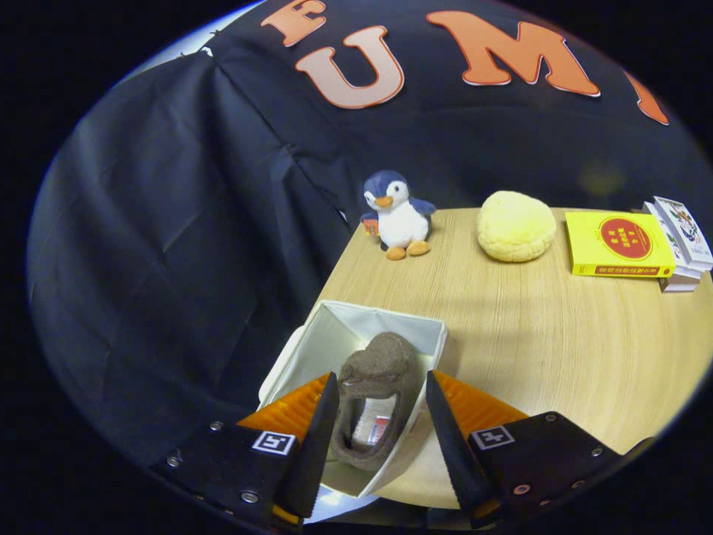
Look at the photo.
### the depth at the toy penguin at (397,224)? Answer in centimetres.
54.4

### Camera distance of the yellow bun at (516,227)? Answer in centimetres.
37.2

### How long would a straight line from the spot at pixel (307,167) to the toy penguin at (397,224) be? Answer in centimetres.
54.7

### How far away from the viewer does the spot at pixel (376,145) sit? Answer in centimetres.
68.9

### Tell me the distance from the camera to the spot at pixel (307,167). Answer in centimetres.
86.7

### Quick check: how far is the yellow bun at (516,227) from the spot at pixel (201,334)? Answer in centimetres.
86.8

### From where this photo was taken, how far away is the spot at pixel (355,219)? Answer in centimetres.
99.3

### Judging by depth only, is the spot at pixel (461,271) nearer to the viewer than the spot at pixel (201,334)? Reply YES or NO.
YES

